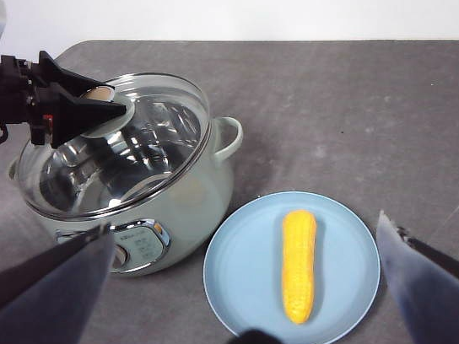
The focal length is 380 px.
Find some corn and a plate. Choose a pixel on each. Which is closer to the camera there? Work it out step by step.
Corn: at (299, 265), depth ≈ 41.1 cm
Plate: at (234, 273), depth ≈ 45.4 cm
Comparison: 41.1 < 45.4
Closer to the camera: corn
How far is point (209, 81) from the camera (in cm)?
78.4
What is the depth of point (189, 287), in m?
0.455
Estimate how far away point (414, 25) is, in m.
0.734
